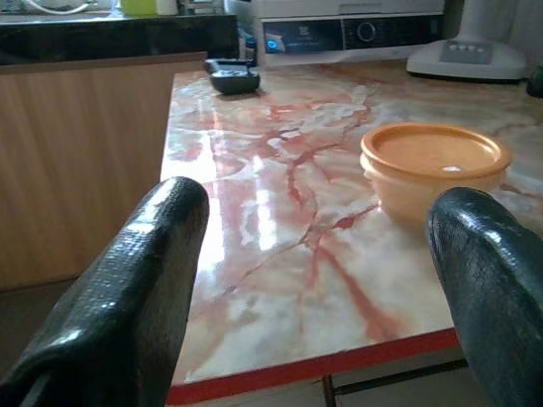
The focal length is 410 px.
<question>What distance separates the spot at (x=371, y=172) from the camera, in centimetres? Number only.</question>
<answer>34.2</answer>
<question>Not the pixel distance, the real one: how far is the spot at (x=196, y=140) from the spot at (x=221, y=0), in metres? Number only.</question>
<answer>0.807</answer>
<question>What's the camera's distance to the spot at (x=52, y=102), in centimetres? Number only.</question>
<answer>108.9</answer>
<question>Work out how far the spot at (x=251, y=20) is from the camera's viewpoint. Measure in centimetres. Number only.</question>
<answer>109.0</answer>
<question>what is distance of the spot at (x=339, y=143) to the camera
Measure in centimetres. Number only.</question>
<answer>51.6</answer>
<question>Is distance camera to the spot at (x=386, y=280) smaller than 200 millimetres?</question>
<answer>no</answer>
